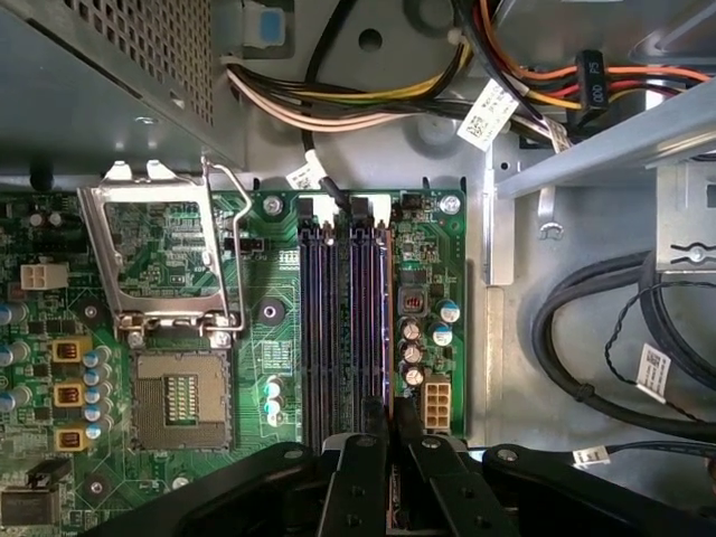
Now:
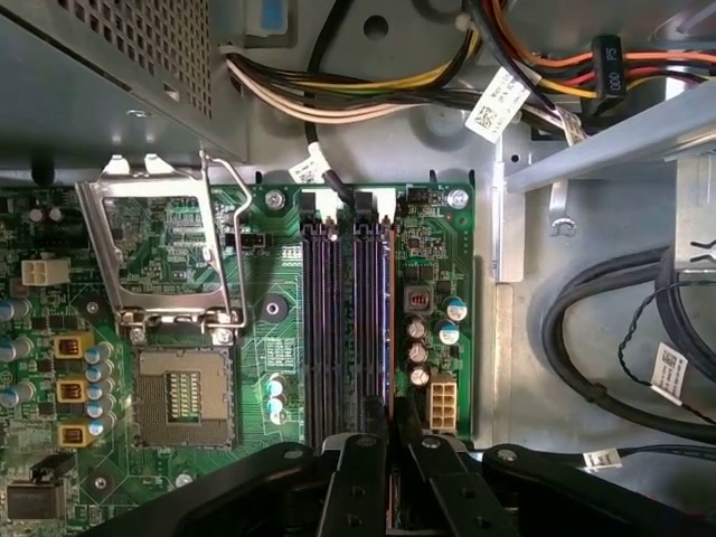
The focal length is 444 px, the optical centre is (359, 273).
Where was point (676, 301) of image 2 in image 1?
[658, 302]
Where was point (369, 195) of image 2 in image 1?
[365, 200]
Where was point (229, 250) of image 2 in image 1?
[228, 254]
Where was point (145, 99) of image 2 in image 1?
[154, 106]
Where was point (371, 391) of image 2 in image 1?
[367, 391]
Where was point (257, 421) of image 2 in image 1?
[255, 423]
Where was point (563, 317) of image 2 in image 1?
[552, 319]
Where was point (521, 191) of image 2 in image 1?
[511, 197]
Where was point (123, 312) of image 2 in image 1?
[122, 316]
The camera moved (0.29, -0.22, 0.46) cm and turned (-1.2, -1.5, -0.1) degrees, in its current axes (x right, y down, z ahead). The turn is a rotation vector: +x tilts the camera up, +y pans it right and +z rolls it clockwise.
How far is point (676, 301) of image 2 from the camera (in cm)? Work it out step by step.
In image 1: (658, 302)
Lens distortion: small
With the camera's turn undone = (658, 302) rotated by (1.2, 1.5, 0.1) degrees = (675, 294)
Shift in y = 294 - 301 = -7 px, too small to triangulate
Estimated depth: about 15.7 cm
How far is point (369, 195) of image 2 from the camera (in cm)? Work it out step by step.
In image 1: (365, 200)
Lens distortion: small
With the camera's turn undone = (365, 200) rotated by (1.2, 1.5, 0.1) degrees = (377, 190)
Shift in x = 377 - 369 = 8 px, too small to triangulate
Estimated depth: about 15.6 cm
